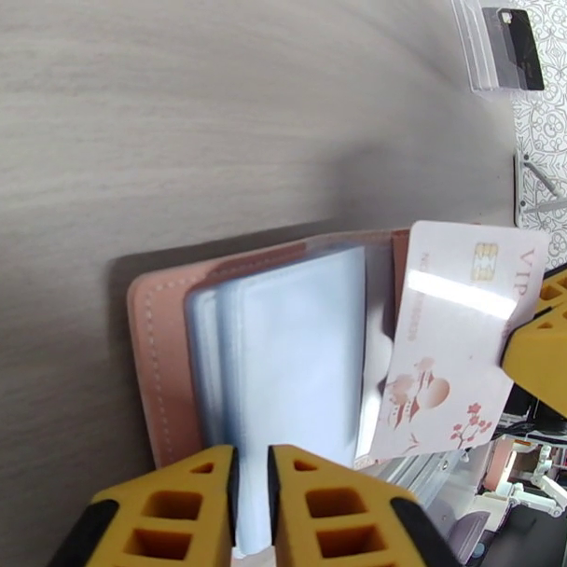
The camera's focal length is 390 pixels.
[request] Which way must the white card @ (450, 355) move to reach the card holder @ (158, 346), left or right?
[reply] Left
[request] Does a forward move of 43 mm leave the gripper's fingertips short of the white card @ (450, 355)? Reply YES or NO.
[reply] NO
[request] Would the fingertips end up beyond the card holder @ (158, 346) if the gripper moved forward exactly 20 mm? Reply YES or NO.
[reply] YES
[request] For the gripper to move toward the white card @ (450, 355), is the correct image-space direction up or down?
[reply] Up
